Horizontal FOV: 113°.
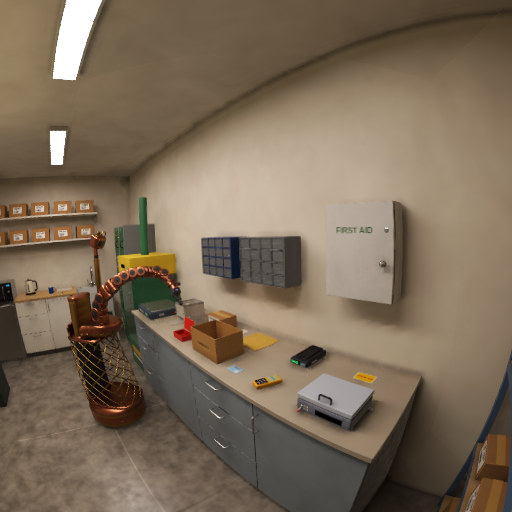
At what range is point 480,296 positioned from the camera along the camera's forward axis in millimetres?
830

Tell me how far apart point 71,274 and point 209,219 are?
299.9 cm

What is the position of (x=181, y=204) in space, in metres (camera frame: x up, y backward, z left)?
(0.554, -2.671, 0.801)

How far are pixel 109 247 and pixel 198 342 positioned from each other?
339.0cm

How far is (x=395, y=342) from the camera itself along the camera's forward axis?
1.156 meters

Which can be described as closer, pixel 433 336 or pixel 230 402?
pixel 433 336

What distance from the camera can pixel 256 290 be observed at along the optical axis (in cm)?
190.9

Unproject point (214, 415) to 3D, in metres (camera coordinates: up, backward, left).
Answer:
(-0.979, -1.368, 0.255)

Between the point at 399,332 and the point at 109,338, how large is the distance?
164.97 inches

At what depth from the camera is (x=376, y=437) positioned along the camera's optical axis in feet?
2.317

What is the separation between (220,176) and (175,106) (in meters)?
0.751

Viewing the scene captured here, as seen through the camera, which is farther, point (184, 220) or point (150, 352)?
point (184, 220)

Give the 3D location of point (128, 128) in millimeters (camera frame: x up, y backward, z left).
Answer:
(1283, -2170, 1283)

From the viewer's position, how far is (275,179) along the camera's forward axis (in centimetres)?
166.9

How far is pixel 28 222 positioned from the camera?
297.4cm

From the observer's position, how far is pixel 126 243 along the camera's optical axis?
3.041 metres

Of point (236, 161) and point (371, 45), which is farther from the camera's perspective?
point (236, 161)

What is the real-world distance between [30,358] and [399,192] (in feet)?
15.291

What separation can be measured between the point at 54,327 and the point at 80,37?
3649 millimetres

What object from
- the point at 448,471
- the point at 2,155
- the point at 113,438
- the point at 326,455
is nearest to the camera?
the point at 326,455

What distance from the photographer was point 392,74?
98.2cm

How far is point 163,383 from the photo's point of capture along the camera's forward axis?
199.9 cm

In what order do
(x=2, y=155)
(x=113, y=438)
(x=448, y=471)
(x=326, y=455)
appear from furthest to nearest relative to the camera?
1. (x=2, y=155)
2. (x=113, y=438)
3. (x=448, y=471)
4. (x=326, y=455)
